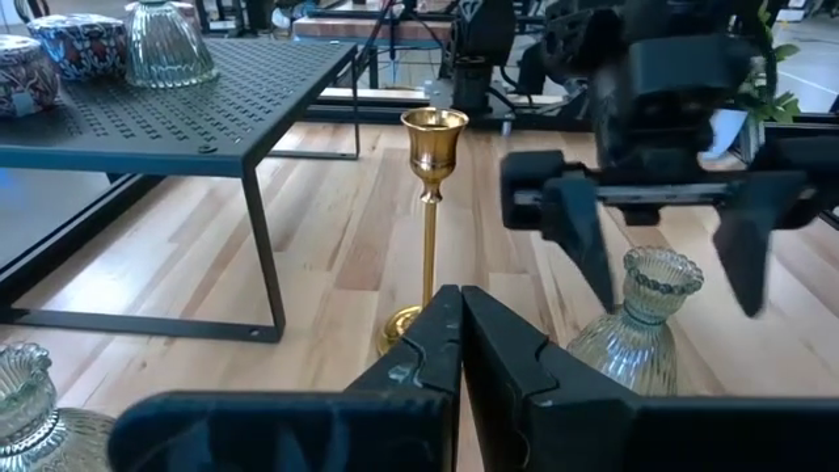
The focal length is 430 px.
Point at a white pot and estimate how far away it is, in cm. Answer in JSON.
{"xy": [729, 118], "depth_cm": 51.8}
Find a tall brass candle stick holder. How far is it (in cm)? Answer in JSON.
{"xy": [435, 125], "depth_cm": 21.3}
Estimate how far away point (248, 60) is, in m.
0.40
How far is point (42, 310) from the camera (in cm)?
31.3
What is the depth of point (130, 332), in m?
0.30
